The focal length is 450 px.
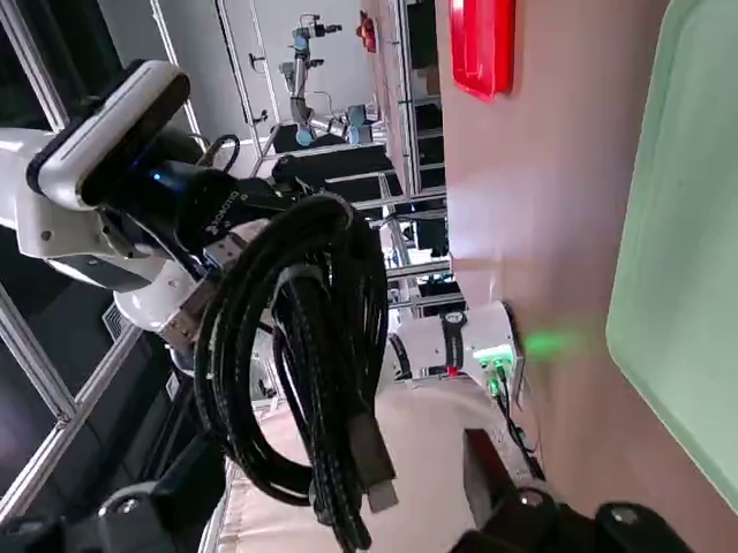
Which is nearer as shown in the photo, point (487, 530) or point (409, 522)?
point (487, 530)

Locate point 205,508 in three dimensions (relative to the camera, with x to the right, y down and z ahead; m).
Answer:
(-0.047, 0.066, 0.126)

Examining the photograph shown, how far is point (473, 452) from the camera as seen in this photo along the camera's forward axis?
12.5cm

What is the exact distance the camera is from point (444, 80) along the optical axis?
51.19 inches

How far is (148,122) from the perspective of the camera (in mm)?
300

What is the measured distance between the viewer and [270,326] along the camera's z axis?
181 millimetres

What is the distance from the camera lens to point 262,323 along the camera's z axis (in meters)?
0.189

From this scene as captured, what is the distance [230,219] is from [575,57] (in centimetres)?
47.3

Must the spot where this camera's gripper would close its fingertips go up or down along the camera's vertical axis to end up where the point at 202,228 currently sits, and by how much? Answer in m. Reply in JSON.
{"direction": "up", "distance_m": 0.088}

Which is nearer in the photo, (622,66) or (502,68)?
(622,66)

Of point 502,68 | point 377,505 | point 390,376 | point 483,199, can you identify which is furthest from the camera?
point 483,199

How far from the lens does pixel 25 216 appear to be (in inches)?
11.94

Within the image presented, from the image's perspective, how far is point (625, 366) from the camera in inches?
20.26

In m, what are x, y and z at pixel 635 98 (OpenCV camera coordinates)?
(0.259, -0.176, 0.432)

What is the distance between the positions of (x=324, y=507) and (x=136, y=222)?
0.234m

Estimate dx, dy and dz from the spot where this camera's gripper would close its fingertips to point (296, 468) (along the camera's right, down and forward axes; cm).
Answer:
(-2.1, 2.1, 2.1)

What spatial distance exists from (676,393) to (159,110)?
514 millimetres

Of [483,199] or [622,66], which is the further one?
[483,199]

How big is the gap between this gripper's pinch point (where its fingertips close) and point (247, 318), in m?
0.056

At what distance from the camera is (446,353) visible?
0.945 meters

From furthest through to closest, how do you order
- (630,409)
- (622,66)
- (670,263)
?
1. (630,409)
2. (622,66)
3. (670,263)

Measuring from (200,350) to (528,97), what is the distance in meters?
0.686

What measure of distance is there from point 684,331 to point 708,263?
7.6cm

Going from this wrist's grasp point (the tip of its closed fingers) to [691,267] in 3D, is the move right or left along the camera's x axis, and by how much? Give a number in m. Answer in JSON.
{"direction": "right", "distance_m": 0.287}

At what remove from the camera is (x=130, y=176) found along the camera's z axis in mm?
301

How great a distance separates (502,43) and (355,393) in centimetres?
73.4

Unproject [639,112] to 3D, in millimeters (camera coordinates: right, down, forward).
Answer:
(261, -162, 431)
